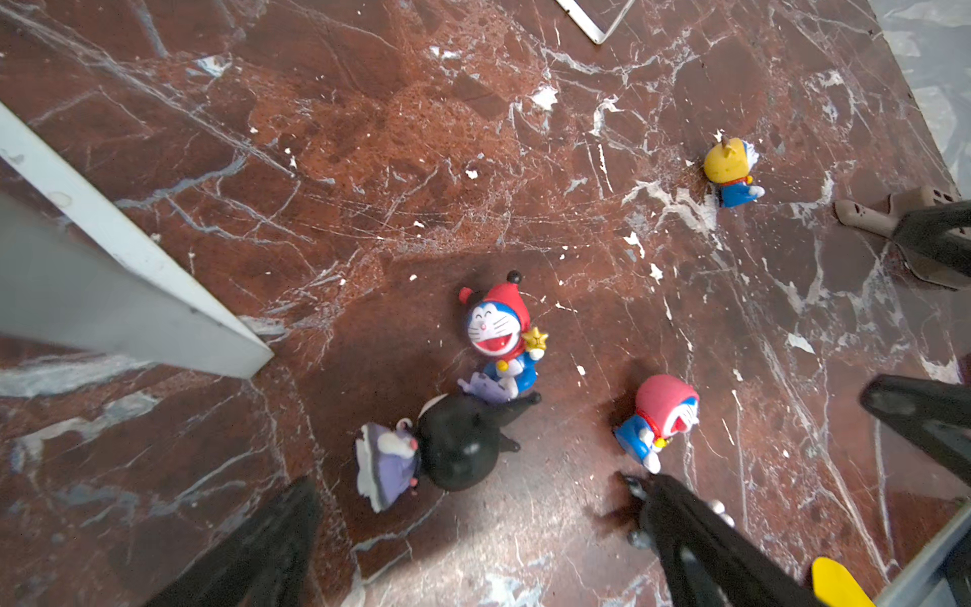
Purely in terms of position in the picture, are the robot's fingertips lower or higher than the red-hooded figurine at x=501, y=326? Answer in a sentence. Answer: The robot's fingertips are lower in the picture.
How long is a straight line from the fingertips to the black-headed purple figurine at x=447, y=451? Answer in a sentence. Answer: Measured from the fingertips, the black-headed purple figurine at x=447, y=451 is 2.5 cm away.
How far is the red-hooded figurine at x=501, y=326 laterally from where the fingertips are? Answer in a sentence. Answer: Measured left/right from the fingertips, the red-hooded figurine at x=501, y=326 sits 0.9 cm to the right.
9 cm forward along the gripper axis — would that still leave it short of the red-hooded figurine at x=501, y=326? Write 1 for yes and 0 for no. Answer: 0
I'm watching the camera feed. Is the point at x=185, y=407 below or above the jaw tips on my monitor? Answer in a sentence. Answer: The point at x=185, y=407 appears above the jaw tips in the picture.
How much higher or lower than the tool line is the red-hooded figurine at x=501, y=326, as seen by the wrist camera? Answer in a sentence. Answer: In the gripper's frame, the red-hooded figurine at x=501, y=326 sits relative to its pointing line, up or down, at 1.6 cm up.
